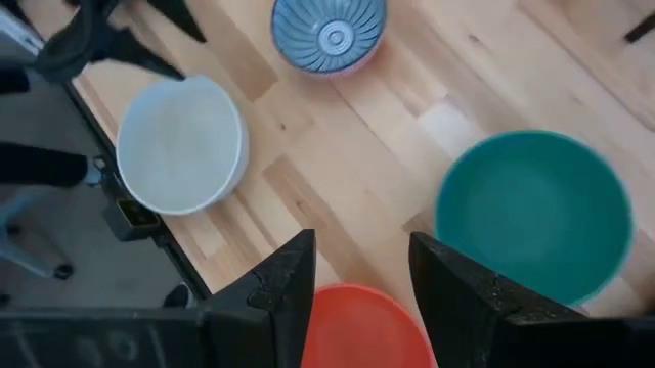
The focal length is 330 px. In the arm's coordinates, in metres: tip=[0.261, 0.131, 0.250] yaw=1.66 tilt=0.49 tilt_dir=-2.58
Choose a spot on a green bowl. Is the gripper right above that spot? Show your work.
Green bowl: pixel (533, 214)
Where the gripper would land: (396, 220)
Offset right in the image ≈ 0.132 m
Offset up in the image ≈ 0.008 m
Image right, in the arm's axes = (cos(yaw), sin(yaw)) = (cos(1.66), sin(1.66)) = (-0.089, 0.996)
Image up, in the arm's axes = (-sin(yaw), cos(yaw)) = (-0.996, -0.089)
Move = offset right · image right + offset up · image up = 0.132 · (-0.089, 0.996) + 0.008 · (-0.996, -0.089) = (-0.020, 0.131) m
New position = tip + move = (0.261, 0.131) + (-0.020, 0.131) = (0.241, 0.262) m
Length of the move = √((-0.020)² + 0.131²) = 0.133 m
Lined up (within 0.02 m)? 0.133 ≥ 0.02, so no
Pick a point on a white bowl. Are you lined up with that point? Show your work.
White bowl: pixel (182, 132)
Where the gripper would land: (396, 220)
Offset right in the image ≈ -0.249 m
Offset up in the image ≈ 0.103 m
Image right, in the arm's axes = (cos(yaw), sin(yaw)) = (cos(1.66), sin(1.66)) = (-0.089, 0.996)
Image up, in the arm's axes = (-sin(yaw), cos(yaw)) = (-0.996, -0.089)
Move = offset right · image right + offset up · image up = -0.249 · (-0.089, 0.996) + 0.103 · (-0.996, -0.089) = (-0.080, -0.257) m
New position = tip + move = (0.261, 0.131) + (-0.080, -0.257) = (0.181, -0.126) m
Length of the move = √((-0.080)² + (-0.257)²) = 0.269 m
Lined up (within 0.02 m)? 0.269 ≥ 0.02, so no
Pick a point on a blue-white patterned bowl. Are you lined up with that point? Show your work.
Blue-white patterned bowl: pixel (325, 31)
Where the gripper would land: (396, 220)
Offset right in the image ≈ -0.076 m
Offset up in the image ≈ 0.213 m
Image right, in the arm's axes = (cos(yaw), sin(yaw)) = (cos(1.66), sin(1.66)) = (-0.089, 0.996)
Image up, in the arm's axes = (-sin(yaw), cos(yaw)) = (-0.996, -0.089)
Move = offset right · image right + offset up · image up = -0.076 · (-0.089, 0.996) + 0.213 · (-0.996, -0.089) = (-0.205, -0.095) m
New position = tip + move = (0.261, 0.131) + (-0.205, -0.095) = (0.056, 0.036) m
Length of the move = √((-0.205)² + (-0.095)²) = 0.226 m
Lined up (within 0.02 m)? 0.226 ≥ 0.02, so no
